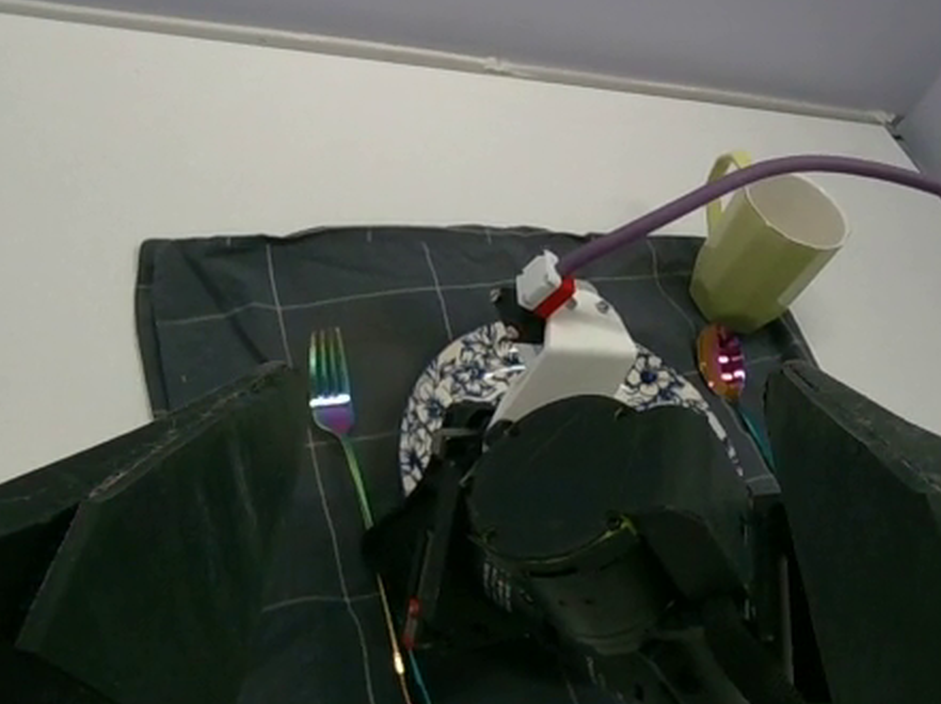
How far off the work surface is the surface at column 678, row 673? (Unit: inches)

6.7 inches

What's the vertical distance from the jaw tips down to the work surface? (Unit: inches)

11.6 inches

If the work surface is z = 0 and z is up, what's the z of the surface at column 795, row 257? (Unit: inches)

3.8 inches

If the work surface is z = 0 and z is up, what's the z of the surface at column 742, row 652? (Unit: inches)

7.8 inches

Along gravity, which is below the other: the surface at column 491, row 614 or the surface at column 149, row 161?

The surface at column 149, row 161

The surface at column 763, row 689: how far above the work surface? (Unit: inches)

7.5 inches

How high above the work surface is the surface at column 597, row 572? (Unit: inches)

8.3 inches

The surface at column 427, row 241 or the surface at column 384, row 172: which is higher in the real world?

The surface at column 427, row 241

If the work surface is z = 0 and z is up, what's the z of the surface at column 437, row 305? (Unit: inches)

0.7 inches

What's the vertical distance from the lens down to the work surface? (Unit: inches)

16.0 inches

